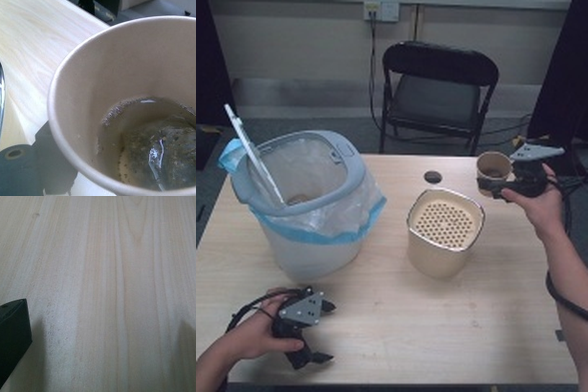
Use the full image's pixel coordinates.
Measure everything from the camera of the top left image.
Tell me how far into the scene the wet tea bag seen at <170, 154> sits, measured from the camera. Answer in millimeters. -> 91 mm
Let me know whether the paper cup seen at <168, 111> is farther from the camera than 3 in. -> Yep
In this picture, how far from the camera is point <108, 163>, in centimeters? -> 9.6 cm
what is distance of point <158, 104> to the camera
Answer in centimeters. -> 11.3 cm
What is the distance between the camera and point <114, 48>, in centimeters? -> 9.6 cm
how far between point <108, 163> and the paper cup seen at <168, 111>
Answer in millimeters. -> 43 mm
